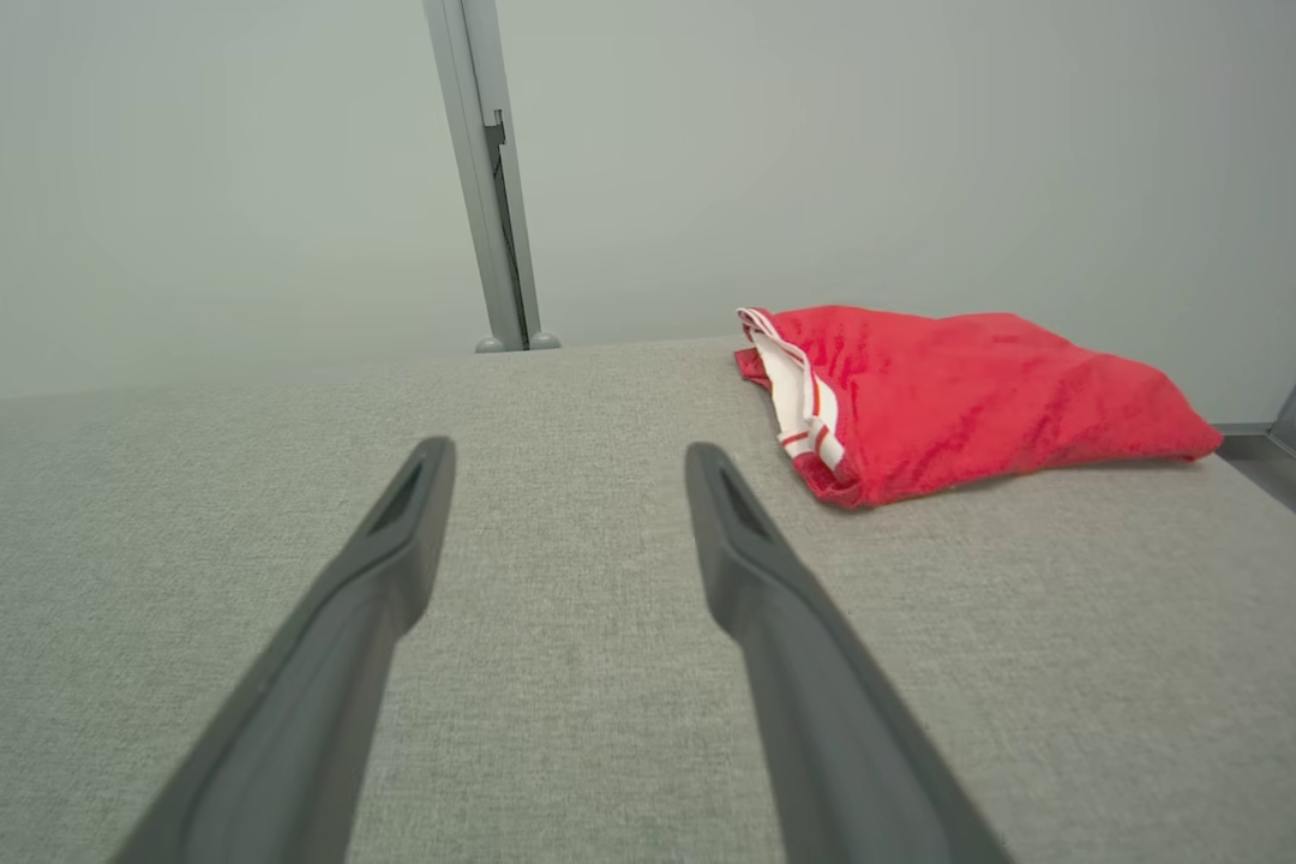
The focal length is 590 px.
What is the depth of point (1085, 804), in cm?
16.2
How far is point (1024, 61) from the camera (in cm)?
53.9
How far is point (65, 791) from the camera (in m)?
0.193
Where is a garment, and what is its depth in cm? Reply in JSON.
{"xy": [929, 403], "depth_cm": 28.9}
